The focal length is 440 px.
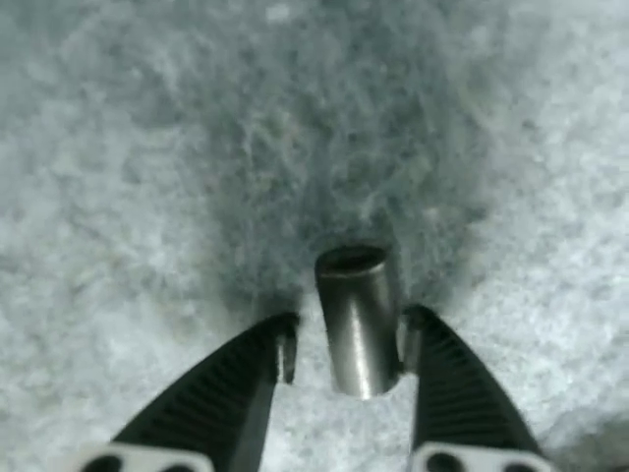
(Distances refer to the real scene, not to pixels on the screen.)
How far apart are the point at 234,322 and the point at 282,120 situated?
0.060 metres

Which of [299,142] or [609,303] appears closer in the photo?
[299,142]

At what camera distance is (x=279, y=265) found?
0.125 meters

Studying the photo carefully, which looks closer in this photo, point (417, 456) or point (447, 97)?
point (417, 456)

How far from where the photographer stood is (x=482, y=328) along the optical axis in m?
0.137

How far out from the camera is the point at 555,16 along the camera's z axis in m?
0.108

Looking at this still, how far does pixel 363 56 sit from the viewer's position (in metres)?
0.108

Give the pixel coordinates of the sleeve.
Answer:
(360, 319)

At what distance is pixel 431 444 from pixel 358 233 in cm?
6.0

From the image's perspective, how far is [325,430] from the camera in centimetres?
14.7

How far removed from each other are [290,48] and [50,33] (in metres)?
0.054

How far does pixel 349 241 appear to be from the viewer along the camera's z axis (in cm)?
12.5

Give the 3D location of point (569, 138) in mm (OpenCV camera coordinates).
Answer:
(65, -26, 119)

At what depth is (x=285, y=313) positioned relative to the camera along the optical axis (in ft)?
0.421

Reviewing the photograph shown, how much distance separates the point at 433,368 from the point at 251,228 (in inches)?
2.31

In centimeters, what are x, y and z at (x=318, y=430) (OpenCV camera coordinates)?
(-0.2, 6.4, 14.6)

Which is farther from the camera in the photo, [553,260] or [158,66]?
[553,260]

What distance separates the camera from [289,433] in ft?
0.478
